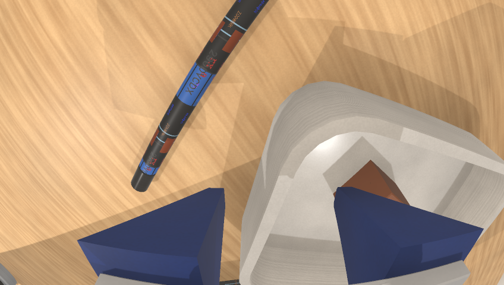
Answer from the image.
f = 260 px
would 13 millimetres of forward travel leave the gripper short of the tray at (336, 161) Yes
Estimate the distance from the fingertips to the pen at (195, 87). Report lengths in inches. 2.1 inches
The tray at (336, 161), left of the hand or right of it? Right
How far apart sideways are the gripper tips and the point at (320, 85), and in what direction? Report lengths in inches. 0.7 inches right
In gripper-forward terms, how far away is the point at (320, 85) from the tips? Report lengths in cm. 2.4 centimetres
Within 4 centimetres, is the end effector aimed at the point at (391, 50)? No
